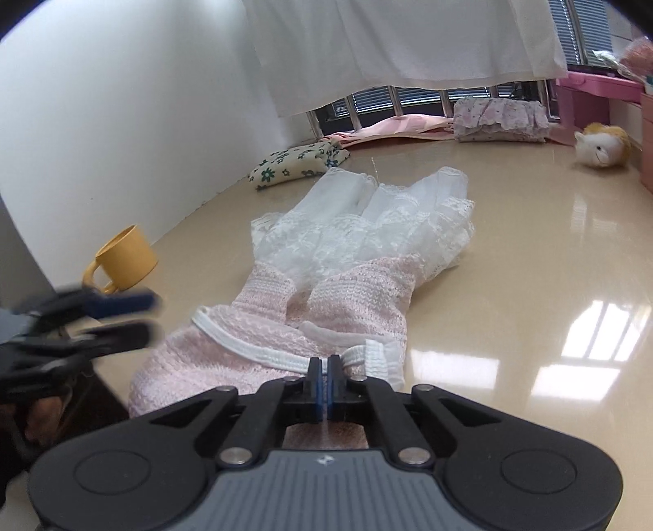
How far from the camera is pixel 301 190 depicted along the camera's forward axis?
1.641 feet

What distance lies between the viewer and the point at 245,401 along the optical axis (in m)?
0.08

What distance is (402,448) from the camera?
57 millimetres

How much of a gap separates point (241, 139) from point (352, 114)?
12.91 inches

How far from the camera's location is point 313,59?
613 millimetres

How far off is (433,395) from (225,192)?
0.77 m

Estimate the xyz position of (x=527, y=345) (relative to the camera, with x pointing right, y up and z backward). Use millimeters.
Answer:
(114, -28, -143)

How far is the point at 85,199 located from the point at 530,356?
0.71 meters

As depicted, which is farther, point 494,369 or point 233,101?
point 233,101

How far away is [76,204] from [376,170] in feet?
1.91

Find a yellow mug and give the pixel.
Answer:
[126,257]

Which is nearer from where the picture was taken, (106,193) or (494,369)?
(494,369)

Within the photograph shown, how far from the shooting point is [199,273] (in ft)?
1.19

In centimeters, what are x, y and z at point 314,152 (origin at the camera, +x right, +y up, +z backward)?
(-2.1, 26.0, -51.7)

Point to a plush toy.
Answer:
(602,149)

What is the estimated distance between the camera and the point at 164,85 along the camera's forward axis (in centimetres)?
53.9

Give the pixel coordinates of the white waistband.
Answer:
(252, 351)

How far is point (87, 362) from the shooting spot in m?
0.14

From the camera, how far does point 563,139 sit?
36.8 centimetres

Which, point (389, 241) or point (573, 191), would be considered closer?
point (389, 241)
